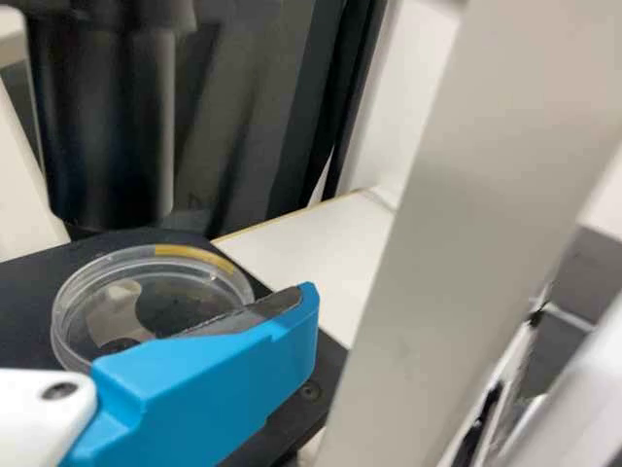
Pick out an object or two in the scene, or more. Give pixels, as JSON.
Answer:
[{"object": "petri dish", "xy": [147, 282]}]

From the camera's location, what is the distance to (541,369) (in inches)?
14.26
